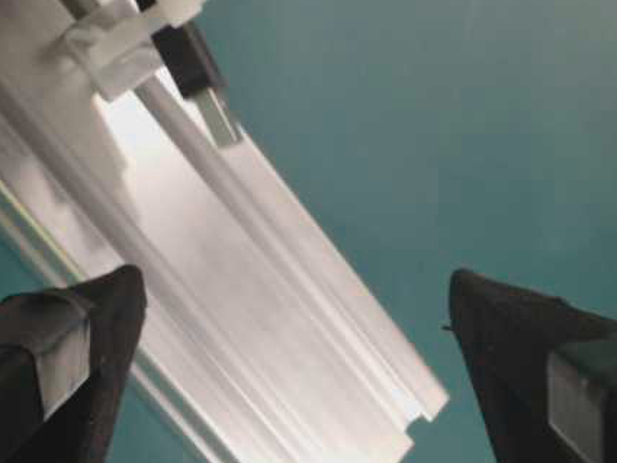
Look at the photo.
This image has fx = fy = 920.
Q: Give me the range from the camera to the surface at x=121, y=13.
(a) 553 mm
(b) 226 mm
(c) 866 mm
(d) 354 mm
A: (b)
Q: Can you tell if the surface at x=58, y=325 is closer to the camera than the surface at x=399, y=401?
(a) No
(b) Yes
A: (b)
Q: What's the distance from my viewpoint to the surface at x=64, y=351?
(a) 117 mm
(b) 63 mm
A: (a)
